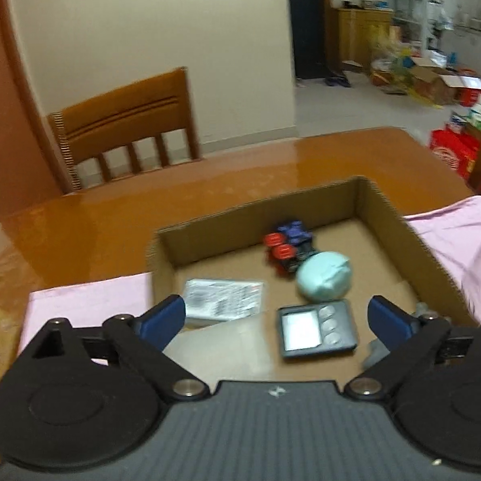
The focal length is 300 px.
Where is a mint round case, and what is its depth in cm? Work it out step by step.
Pixel: (324, 281)
Opposite edges: (295, 281), (352, 272)
Apparent span = √((352 − 295)² + (281 − 272)²) = 58 px
Physical span ≈ 5.9 cm
Depth = focal length × physical span ÷ apparent span = 300 × 5.9 ÷ 58 = 30.5 cm
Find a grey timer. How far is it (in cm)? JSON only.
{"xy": [315, 330], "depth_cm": 26.3}
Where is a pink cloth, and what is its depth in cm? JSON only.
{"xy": [87, 303], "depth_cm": 32.5}
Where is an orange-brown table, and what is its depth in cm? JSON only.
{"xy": [119, 219], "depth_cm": 44.5}
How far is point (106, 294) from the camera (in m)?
0.34
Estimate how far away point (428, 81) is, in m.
2.49
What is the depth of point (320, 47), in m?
3.40
